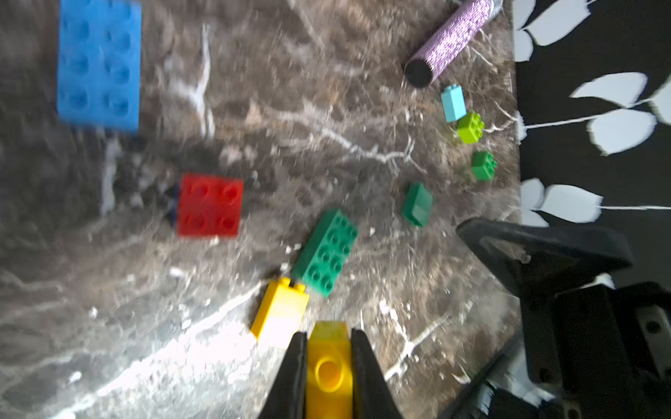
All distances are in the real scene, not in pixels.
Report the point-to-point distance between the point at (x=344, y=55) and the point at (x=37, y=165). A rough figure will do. 241 mm
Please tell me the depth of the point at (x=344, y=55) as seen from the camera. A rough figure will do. 248 mm
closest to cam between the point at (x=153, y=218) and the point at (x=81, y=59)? The point at (x=81, y=59)
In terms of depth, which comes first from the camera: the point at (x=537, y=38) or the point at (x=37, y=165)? The point at (x=37, y=165)
